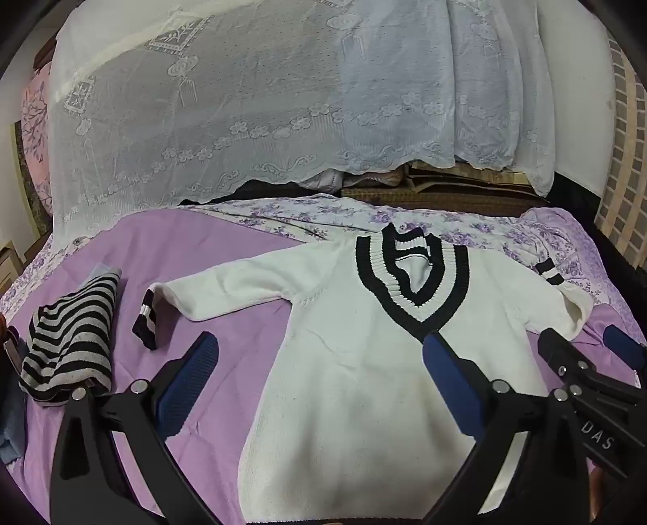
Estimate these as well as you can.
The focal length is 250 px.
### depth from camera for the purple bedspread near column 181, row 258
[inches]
17.3 inches.

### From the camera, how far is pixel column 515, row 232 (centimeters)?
42.4 centimeters.

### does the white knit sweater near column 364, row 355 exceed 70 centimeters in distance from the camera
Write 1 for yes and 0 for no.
0

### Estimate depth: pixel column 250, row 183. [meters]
0.665 meters.

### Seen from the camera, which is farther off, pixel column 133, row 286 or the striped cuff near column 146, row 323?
Pixel column 133, row 286.

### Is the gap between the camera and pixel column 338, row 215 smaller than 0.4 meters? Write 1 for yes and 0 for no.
0

